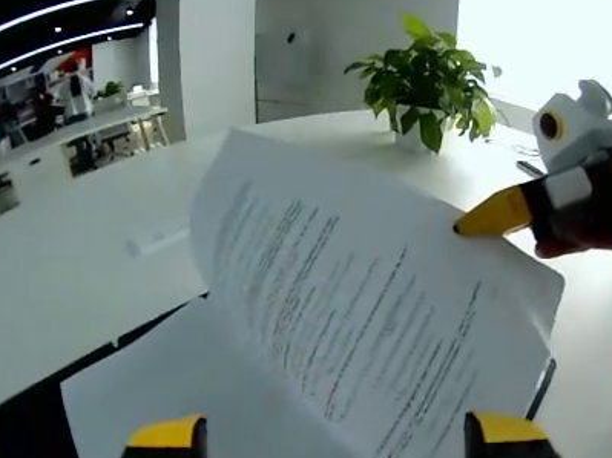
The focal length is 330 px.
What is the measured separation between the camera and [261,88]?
11.354 ft

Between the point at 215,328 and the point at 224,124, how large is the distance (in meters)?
2.839

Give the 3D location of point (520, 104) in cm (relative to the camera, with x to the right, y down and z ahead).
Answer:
(146.7, -93.8, 179.6)

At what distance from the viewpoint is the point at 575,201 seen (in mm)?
150

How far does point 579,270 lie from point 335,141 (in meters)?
0.690

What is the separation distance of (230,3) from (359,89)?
55.24 inches

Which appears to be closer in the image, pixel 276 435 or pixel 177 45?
pixel 276 435

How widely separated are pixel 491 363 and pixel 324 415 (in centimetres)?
11.8

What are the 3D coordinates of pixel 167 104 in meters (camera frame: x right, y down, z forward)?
(-1.275, -1.168, 2.641)

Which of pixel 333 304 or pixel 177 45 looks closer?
pixel 333 304

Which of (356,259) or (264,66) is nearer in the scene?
(356,259)

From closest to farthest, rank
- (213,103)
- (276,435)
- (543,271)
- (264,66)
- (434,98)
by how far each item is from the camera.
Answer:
(543,271), (276,435), (434,98), (213,103), (264,66)

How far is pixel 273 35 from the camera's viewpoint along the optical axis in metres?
3.046

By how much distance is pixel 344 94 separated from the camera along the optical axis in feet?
9.161

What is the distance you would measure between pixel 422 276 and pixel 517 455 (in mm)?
132

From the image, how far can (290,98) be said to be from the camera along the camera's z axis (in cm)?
326.8

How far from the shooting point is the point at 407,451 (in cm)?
15.8

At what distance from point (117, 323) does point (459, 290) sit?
321 mm

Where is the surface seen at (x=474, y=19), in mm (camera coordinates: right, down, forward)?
(1164, -1604, 1770)

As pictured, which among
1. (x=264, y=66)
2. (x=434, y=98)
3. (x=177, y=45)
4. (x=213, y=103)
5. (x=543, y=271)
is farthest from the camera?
(x=264, y=66)

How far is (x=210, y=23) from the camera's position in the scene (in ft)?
7.394

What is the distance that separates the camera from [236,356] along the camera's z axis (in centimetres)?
24.7

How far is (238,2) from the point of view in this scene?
7.507 ft
